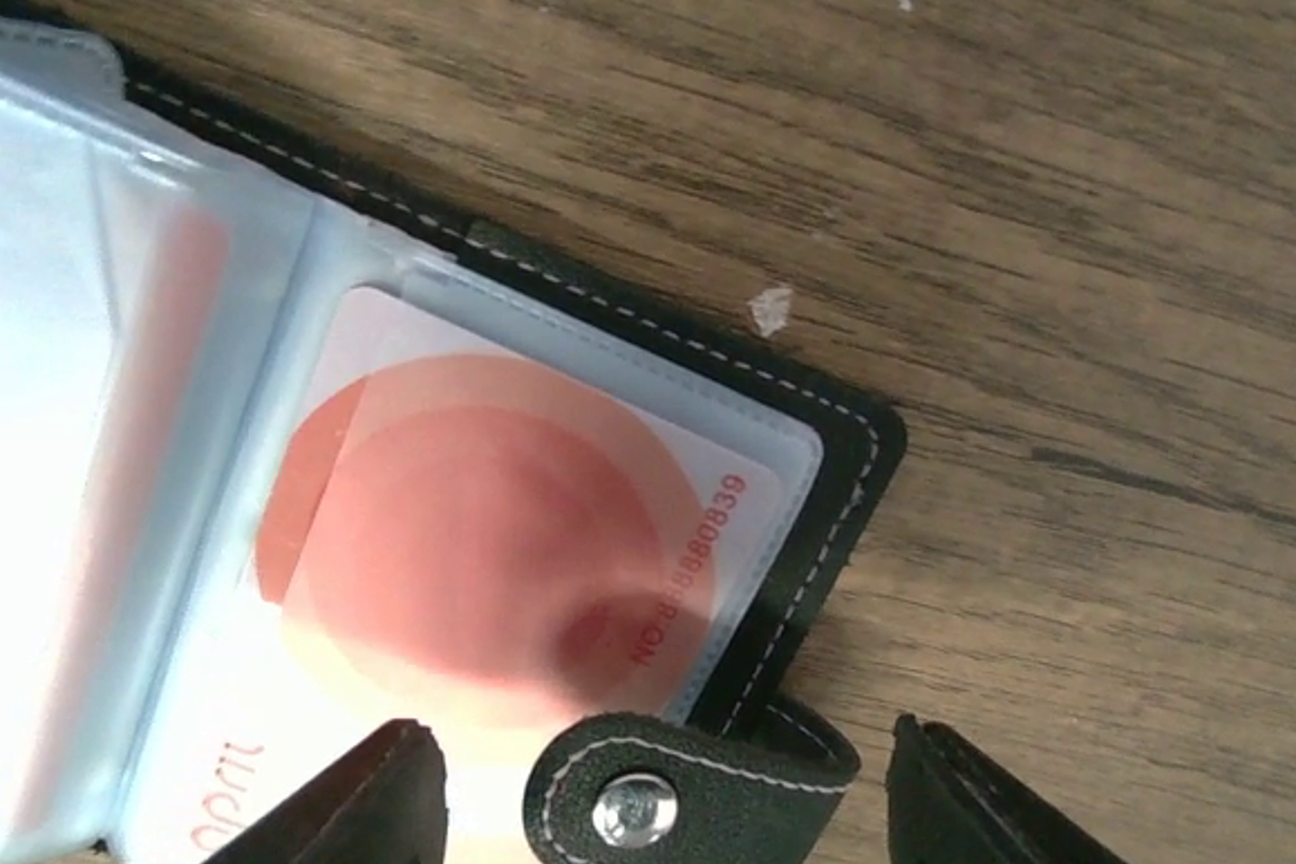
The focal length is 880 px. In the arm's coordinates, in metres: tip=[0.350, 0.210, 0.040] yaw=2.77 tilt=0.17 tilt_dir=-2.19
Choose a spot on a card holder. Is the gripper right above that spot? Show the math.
Card holder: at (744, 750)
Where the gripper would land: (667, 760)
Offset right in the image: about 0.009 m
Offset up in the image: about -0.001 m
Image right, in the arm's axes = (cos(yaw), sin(yaw)) = (cos(2.77), sin(2.77)) = (-0.932, 0.363)
Image up, in the arm's axes = (-sin(yaw), cos(yaw)) = (-0.363, -0.932)
Move = offset right * image right + offset up * image up = 0.009 * (-0.932, 0.363) + (-0.001) * (-0.363, -0.932) = (-0.008, 0.004) m
New position = tip + move = (0.350, 0.210) + (-0.008, 0.004) = (0.342, 0.214) m
Distance to move = sqrt((-0.008)^2 + 0.004^2) = 0.009 m
Lined up (within 0.02 m)? 0.009 < 0.02, so yes
